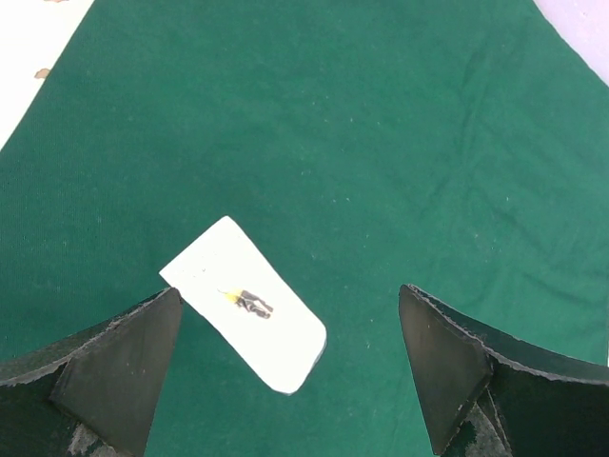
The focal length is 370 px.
[request] Next: pixel x=243, y=186 or pixel x=56, y=183, which is closer to the camera?
[reply] The closer one is pixel x=56, y=183.
[request] Next: pixel x=382, y=173 or pixel x=204, y=62, which is closer to the camera?
[reply] The closer one is pixel x=204, y=62.
[request] Next: pixel x=272, y=120 or pixel x=477, y=384, which is closer to the camera?
[reply] The closer one is pixel x=477, y=384.
[request] What's the z-distance of pixel x=297, y=250 from the camera (centimetres)?
[reply] Around 25.9 centimeters.
[request] Distance, pixel x=204, y=62 to pixel x=272, y=120 (centimetres)?
[reply] I'd say 5.7 centimeters.
[request] distance from pixel x=382, y=173 to pixel x=56, y=183 (centimetres)?
[reply] Just about 22.1 centimeters.
